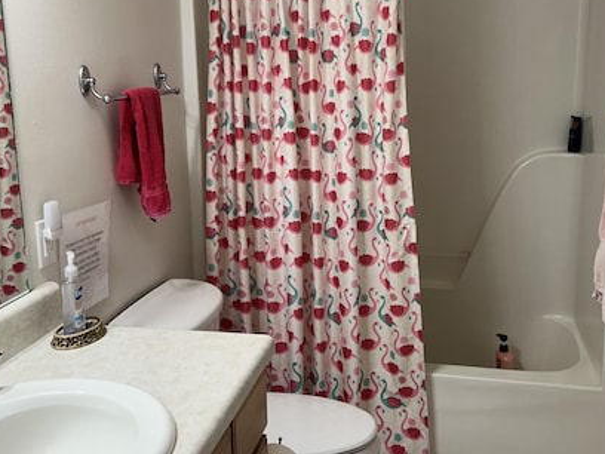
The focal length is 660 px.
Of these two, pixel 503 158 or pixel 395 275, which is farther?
pixel 503 158

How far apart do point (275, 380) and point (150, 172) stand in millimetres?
903

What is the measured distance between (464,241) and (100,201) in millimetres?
1821

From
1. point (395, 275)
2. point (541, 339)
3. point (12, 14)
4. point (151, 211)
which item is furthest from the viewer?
point (541, 339)

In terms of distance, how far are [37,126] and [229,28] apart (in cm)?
83

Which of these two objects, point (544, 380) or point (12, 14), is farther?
point (544, 380)

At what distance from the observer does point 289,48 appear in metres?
2.07

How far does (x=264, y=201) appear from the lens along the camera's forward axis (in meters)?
2.18

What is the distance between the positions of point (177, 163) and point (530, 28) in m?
1.63

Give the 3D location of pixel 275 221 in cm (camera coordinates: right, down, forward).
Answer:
(-9, -2, 217)

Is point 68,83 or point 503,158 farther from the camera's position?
point 503,158

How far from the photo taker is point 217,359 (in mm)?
1345

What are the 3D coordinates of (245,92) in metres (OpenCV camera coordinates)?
(-0.19, -0.44, 2.13)

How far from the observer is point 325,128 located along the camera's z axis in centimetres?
208

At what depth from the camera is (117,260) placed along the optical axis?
1817mm

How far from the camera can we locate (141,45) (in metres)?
1.89

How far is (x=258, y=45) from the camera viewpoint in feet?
6.82

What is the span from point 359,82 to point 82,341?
1.11 metres

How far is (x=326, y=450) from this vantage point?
1783 mm

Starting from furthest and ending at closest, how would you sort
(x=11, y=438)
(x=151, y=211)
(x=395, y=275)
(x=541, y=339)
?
(x=541, y=339) > (x=395, y=275) > (x=151, y=211) > (x=11, y=438)

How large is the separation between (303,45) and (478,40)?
3.61 ft

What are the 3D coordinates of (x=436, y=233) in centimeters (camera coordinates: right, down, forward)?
(62, 3, 303)

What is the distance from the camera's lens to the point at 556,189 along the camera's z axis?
2707mm
